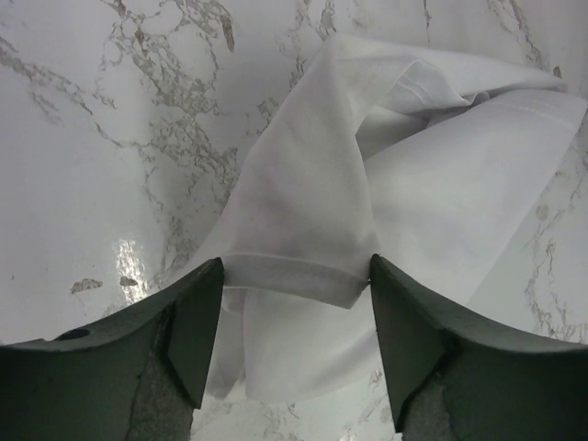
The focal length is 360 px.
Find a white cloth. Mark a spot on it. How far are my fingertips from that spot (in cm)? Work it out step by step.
Where the fingertips would meet: pixel (295, 267), depth ~ 14.9 cm
White cloth: pixel (464, 137), depth ~ 18.0 cm
Ahead = object depth - fingertip depth = 18.0 - 14.9 = 3.1 cm
Right of the fingertips ~ 8.4 cm
Down from the fingertips ~ -6.1 cm
Distance = sqrt(ahead**2 + right**2 + down**2) = sqrt(3.1**2 + 8.4**2 + (-6.1)**2) = 10.8 cm
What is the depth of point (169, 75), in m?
0.199
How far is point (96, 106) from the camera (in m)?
0.190
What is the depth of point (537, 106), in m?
0.194
